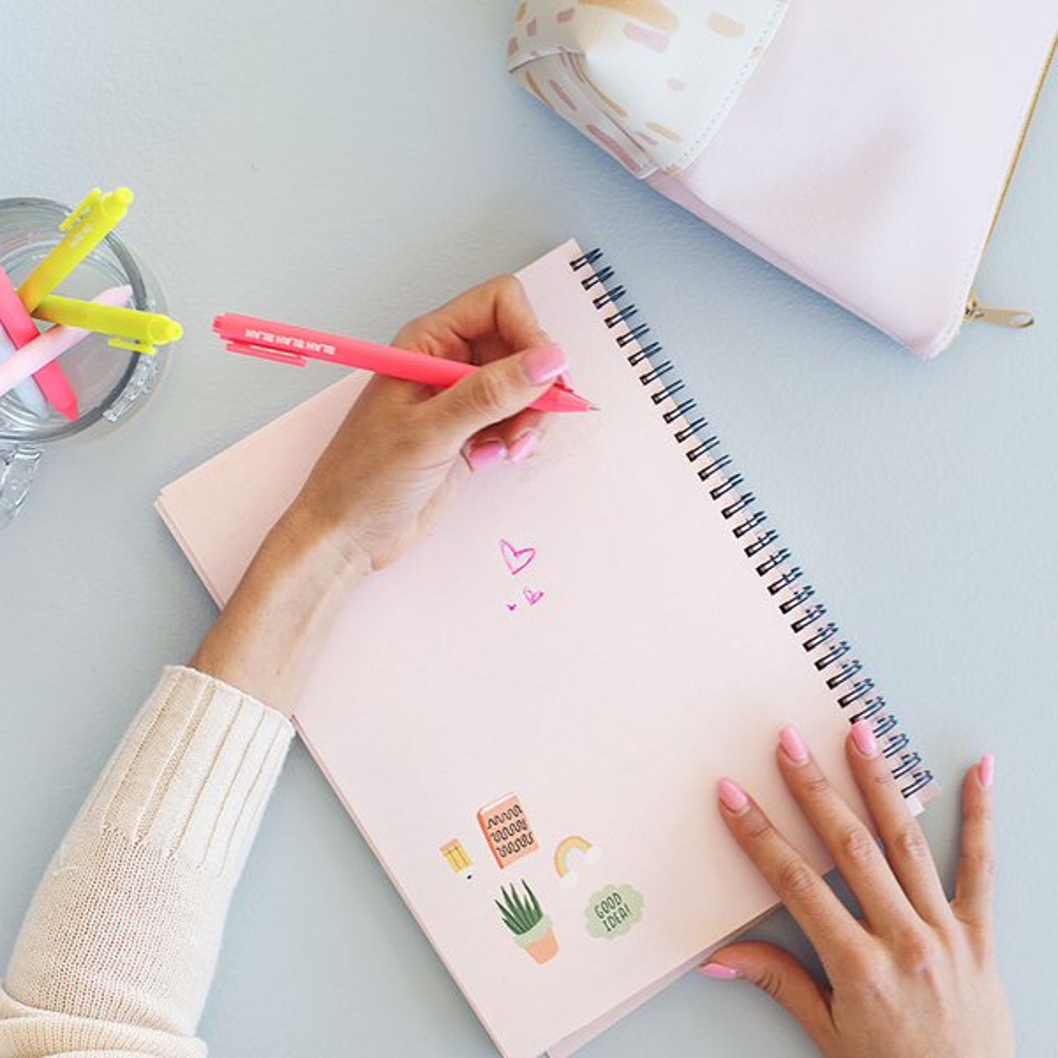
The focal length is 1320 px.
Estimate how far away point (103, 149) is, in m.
0.487
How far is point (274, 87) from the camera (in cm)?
48.7
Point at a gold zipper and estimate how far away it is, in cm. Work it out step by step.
Location: (974, 304)
Edge pixels: (991, 321), (1055, 39)
Apparent size = √((1055 − 991)² + (321 − 39)²) = 289 px
Physical size ≈ 10.8 cm
Distance = focal length × physical size ÷ apparent size = 1320 × 10.8 ÷ 289 = 49.3 cm
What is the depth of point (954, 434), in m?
0.499
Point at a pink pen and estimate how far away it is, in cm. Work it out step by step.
Location: (358, 355)
Edge pixels: (214, 327), (588, 404)
Apparent size = √((588 − 214)² + (404 − 327)²) = 382 px
Physical size ≈ 11.8 cm
Distance = focal length × physical size ÷ apparent size = 1320 × 11.8 ÷ 382 = 40.8 cm
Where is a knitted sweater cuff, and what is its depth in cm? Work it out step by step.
Location: (193, 773)
Edge pixels: (145, 843), (245, 695)
Apparent size = √((245 − 145)² + (843 − 695)²) = 179 px
Physical size ≈ 6.2 cm
Distance = focal length × physical size ÷ apparent size = 1320 × 6.2 ÷ 179 = 45.7 cm
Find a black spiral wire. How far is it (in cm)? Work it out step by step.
Location: (755, 535)
Edge pixels: (586, 254), (919, 789)
Apparent size = √((919 − 586)² + (789 − 254)²) = 630 px
Physical size ≈ 23.3 cm
Distance = focal length × physical size ÷ apparent size = 1320 × 23.3 ÷ 630 = 48.8 cm
